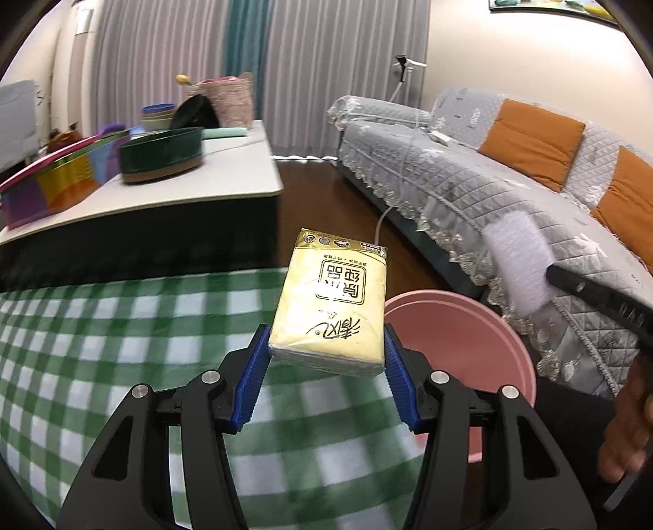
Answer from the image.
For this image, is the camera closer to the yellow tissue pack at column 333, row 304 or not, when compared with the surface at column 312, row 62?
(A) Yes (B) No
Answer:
A
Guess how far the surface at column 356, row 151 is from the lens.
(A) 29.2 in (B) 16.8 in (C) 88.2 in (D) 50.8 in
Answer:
D
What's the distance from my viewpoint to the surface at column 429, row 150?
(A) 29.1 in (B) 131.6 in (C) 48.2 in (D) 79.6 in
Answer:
A
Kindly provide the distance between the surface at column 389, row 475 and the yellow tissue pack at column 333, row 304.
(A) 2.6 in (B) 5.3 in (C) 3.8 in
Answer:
B
